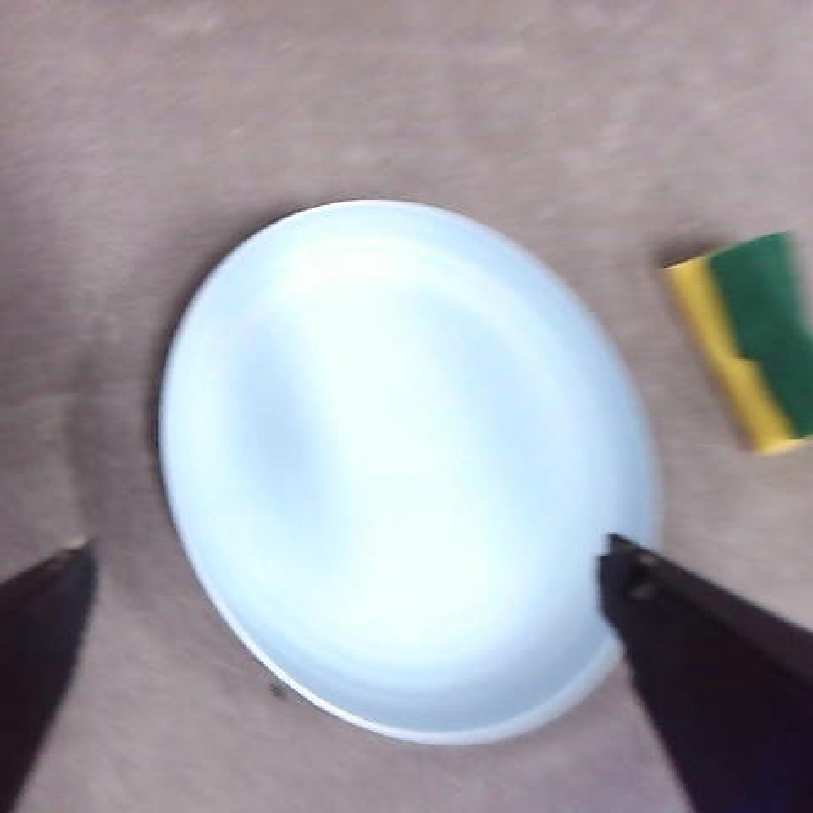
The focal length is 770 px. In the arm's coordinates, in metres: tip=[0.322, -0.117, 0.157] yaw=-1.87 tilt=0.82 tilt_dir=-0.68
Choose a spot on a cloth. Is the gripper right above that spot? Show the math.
Cloth: at (773, 341)
Going straight down, the gripper lands at: (190, 641)
Gap right in the picture ≈ 0.258 m
Gap up in the picture ≈ 0.141 m
Picture right, in the arm's axes = (cos(yaw), sin(yaw)) = (cos(-1.87), sin(-1.87)) = (-0.295, -0.956)
Picture up, in the arm's axes = (-sin(yaw), cos(yaw)) = (0.956, -0.295)
Move = gap right × picture right + gap up × picture up = 0.258 × (-0.295, -0.956) + 0.141 × (0.956, -0.295) = (0.059, -0.288) m
New position = tip + move = (0.322, -0.117) + (0.059, -0.288) = (0.381, -0.405) m
Length of the move = √(0.059² + (-0.288)²) = 0.294 m
Lined up (within 0.02 m)? 0.294 ≥ 0.02, so no
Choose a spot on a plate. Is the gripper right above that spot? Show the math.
Plate: at (405, 468)
Going straight down, the gripper lands at: (190, 641)
Gap right in the picture ≈ 0.078 m
Gap up in the picture ≈ 0.068 m
Picture right, in the arm's axes = (cos(yaw), sin(yaw)) = (cos(-1.87), sin(-1.87)) = (-0.295, -0.956)
Picture up, in the arm's axes = (-sin(yaw), cos(yaw)) = (0.956, -0.295)
Move = gap right × picture right + gap up × picture up = 0.078 × (-0.295, -0.956) + 0.068 × (0.956, -0.295) = (0.042, -0.095) m
New position = tip + move = (0.322, -0.117) + (0.042, -0.095) = (0.364, -0.212) m
Length of the move = √(0.042² + (-0.095)²) = 0.104 m
Lined up (within 0.02 m)? 0.104 ≥ 0.02, so no
